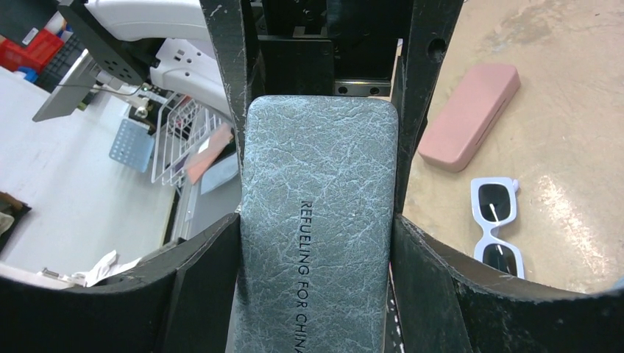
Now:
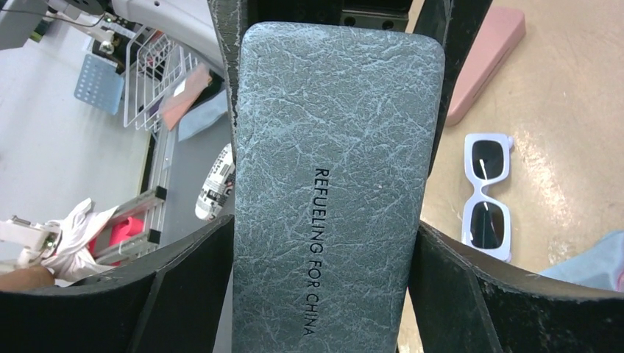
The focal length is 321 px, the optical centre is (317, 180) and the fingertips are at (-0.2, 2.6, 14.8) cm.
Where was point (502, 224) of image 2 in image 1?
[515, 266]
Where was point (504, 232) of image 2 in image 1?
[517, 274]
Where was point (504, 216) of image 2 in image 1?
[516, 258]
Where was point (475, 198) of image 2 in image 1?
[485, 241]
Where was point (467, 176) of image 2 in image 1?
[475, 219]
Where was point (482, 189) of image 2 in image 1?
[491, 231]
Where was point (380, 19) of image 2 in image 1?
[368, 87]
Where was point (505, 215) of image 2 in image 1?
[517, 256]
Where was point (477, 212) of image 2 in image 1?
[489, 255]
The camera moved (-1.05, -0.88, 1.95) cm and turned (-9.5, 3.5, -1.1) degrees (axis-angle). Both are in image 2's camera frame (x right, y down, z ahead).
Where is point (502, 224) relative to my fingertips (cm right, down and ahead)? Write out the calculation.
In image 1: (515, 266)
Lens distortion: small
Without the rotation = (515, 266) rotated by (9.5, -3.5, 1.1) degrees = (482, 212)
Shift in x = 482 - 502 = -20 px
Pixels from centre = 482 - 317 = 165 px
Depth = (focal length · move right - pixels from centre · move ahead) / shift = (321 · (-1.05) - 165 · 1.95) / (-20) = (-337.05 - 321.75) / (-20) = -658.8 / (-20) = 32.9 cm
Right of the camera ≈ 19.2 cm
Down from the camera ≈ 4.6 cm
Offset = (right, down, depth) - fingertips = (19.2, 4.6, 32.9) - (-0.2, 2.6, 14.8) = (19.4, 2.0, 18.1) cm
Between the fingers? no
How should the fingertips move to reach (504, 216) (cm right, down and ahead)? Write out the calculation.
In image 1: (516, 258)
Lens distortion: small
Without the rotation = (516, 258) rotated by (9.5, -3.5, 1.1) degrees = (484, 205)
Shift in x = 484 - 504 = -20 px
Pixels from centre = 484 - 317 = 167 px
Depth = (focal length · move right - pixels from centre · move ahead) / shift = (321 · (-1.05) - 167 · 1.95) / (-20) = (-337.05 - 325.65) / (-20) = -662.7 / (-20) = 33.1 cm
Right of the camera ≈ 19.5 cm
Down from the camera ≈ 3.7 cm
Offset = (right, down, depth) - fingertips = (19.5, 3.7, 33.1) - (-0.2, 2.6, 14.8) = (19.7, 1.1, 18.3) cm
Between the fingers? no
